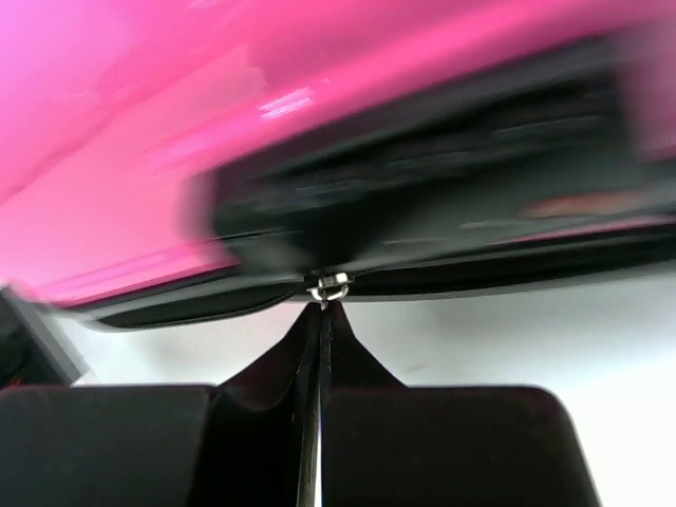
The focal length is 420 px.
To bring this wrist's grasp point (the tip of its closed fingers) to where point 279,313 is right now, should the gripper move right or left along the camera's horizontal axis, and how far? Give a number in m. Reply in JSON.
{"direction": "left", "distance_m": 0.036}

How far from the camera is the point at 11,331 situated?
0.394m

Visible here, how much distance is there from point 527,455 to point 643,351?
19.6 cm

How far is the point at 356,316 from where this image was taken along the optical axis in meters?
0.253

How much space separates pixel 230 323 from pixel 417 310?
138 millimetres

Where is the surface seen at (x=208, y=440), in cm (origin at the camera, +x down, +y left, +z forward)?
(1.4, 1.0, 3.2)

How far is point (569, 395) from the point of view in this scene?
19.0 cm

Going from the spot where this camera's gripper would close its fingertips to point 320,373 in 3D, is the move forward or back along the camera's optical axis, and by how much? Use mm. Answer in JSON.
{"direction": "back", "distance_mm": 63}

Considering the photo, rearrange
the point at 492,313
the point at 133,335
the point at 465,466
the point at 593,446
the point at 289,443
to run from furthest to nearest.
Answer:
the point at 133,335 > the point at 492,313 > the point at 593,446 > the point at 289,443 > the point at 465,466

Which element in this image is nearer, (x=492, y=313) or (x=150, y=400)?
(x=150, y=400)

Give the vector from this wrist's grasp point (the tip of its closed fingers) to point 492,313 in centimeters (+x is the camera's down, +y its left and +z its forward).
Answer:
(1.0, -8.5, 6.8)

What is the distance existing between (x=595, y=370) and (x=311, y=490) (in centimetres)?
16.7

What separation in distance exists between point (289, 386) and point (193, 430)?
47 mm

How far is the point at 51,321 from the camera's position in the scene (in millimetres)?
405

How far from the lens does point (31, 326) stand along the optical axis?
1.343 feet

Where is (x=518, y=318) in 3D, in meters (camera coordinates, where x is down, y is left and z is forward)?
(0.031, -0.090, 0.211)

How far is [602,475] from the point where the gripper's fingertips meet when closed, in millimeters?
141

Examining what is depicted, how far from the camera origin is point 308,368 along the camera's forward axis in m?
0.088

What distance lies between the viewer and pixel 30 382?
384 millimetres

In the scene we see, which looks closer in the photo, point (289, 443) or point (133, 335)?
point (289, 443)

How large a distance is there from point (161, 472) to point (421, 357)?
21.0 centimetres

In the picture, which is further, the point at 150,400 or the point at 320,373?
the point at 320,373

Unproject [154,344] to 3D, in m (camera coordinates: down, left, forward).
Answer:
(0.070, 0.147, 0.329)

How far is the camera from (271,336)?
27.8 centimetres

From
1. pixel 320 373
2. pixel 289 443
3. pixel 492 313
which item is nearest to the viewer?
pixel 289 443

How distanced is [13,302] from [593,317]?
515 mm

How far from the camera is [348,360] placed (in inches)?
3.58
